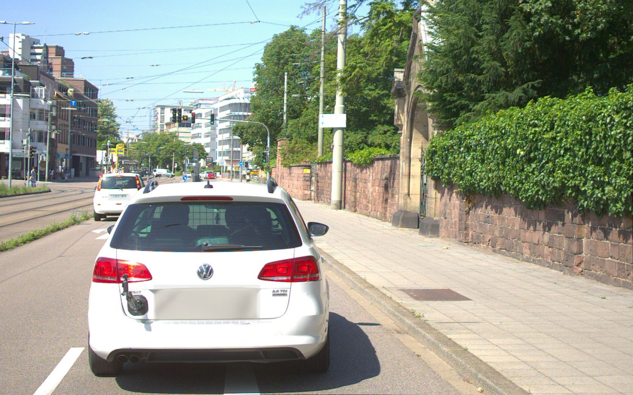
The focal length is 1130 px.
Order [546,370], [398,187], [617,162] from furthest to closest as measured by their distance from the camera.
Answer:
1. [398,187]
2. [617,162]
3. [546,370]

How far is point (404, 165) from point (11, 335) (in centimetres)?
2046

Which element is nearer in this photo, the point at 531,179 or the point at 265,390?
the point at 265,390

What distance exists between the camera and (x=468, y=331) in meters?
10.2

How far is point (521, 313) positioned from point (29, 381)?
16.8 feet

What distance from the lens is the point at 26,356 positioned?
30.5ft

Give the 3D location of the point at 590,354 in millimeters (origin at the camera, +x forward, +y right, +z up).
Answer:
(8965, 2194, -1273)

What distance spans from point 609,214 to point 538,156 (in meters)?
2.50

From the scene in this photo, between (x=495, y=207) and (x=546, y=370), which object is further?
(x=495, y=207)

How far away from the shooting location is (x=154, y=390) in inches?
294

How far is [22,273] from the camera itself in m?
16.6

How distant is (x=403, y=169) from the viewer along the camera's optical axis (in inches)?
1188

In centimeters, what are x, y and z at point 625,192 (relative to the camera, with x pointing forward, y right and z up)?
(1335, 368, 1)

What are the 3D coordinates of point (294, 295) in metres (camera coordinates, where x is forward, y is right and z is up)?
(7.08, -0.13, -0.64)

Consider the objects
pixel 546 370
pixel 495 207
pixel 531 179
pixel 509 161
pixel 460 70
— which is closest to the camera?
pixel 546 370

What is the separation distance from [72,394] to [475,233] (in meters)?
15.1

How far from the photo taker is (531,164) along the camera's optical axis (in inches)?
686

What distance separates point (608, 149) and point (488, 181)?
6727 mm

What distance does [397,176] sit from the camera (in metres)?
32.5

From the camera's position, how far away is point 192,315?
23.0ft

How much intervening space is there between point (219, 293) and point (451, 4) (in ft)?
60.6

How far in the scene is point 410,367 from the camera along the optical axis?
8864mm

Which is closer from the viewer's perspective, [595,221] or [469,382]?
[469,382]
